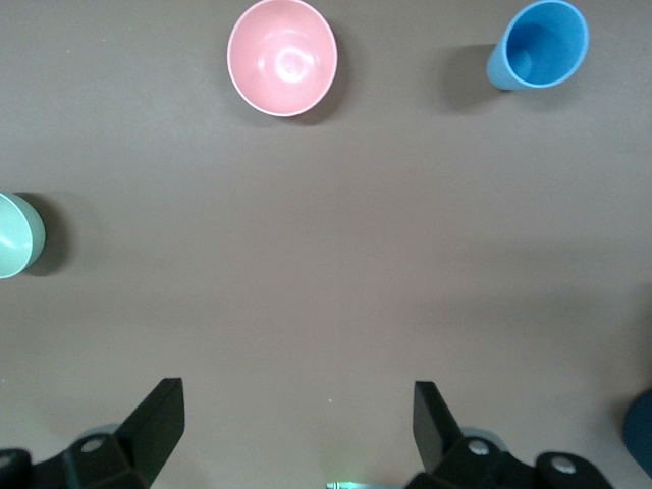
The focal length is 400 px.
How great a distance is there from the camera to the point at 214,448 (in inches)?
26.82

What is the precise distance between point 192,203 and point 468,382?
0.50m

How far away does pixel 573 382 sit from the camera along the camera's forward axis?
59.1 centimetres

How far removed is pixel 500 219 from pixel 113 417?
0.72 m

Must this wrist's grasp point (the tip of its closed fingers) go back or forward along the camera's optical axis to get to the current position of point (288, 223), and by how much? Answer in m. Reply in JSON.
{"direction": "forward", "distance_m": 0.417}

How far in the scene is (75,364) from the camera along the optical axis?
2.203ft

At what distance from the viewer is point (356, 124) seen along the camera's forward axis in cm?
54.2

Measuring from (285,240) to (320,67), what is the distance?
24.3cm

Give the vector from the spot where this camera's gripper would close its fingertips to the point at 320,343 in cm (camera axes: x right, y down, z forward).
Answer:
(-0.2, 9.3, 45.4)

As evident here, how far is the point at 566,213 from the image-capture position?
53.9 cm

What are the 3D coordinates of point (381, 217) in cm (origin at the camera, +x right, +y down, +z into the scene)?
(7.6, -4.1, 56.6)

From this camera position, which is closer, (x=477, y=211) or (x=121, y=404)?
(x=477, y=211)

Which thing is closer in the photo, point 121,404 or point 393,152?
point 393,152

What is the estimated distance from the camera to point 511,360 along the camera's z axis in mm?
593

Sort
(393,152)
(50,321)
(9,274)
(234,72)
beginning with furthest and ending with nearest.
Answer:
(50,321)
(9,274)
(393,152)
(234,72)

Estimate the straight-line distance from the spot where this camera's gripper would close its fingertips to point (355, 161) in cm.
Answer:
43.0

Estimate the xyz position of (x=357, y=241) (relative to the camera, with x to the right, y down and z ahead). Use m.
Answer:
(0.042, -0.006, 0.577)

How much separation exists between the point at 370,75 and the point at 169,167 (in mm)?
316

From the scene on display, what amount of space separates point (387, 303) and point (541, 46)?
0.39 metres

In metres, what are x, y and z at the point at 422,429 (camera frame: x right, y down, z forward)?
(0.032, 0.063, 0.134)

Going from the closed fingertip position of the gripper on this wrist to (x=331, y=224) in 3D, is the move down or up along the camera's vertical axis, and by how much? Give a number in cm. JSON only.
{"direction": "up", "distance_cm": 9.1}

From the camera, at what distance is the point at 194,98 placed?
21.88 inches

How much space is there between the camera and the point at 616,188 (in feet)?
1.73

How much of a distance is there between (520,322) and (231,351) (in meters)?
0.45

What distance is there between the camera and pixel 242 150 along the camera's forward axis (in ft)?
1.85

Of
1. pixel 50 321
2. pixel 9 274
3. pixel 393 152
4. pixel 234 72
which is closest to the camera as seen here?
pixel 234 72

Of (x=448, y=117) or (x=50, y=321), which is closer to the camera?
(x=448, y=117)
